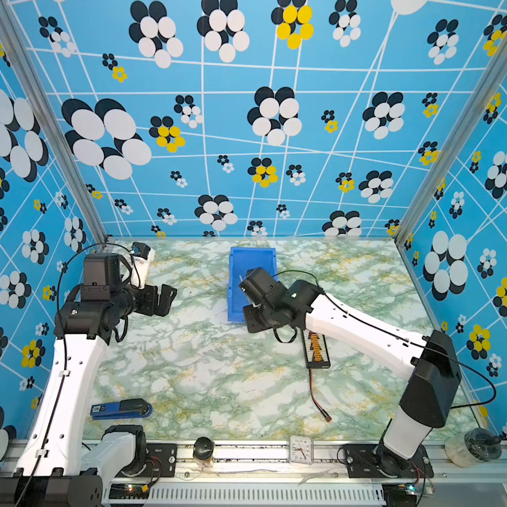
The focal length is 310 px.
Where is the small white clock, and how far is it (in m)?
(301, 448), 0.755 m
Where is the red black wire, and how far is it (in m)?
(324, 414), 0.816 m
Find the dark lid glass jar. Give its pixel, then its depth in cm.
(203, 447), 67.8 cm
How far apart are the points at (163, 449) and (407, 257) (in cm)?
108.1
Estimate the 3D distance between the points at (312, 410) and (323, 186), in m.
0.72
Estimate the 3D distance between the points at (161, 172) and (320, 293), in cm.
72.6
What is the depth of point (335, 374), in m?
0.89
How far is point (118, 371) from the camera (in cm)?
89.4
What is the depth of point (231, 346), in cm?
94.5
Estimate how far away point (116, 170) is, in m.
1.03
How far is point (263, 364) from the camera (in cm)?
90.6
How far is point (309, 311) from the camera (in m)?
0.54
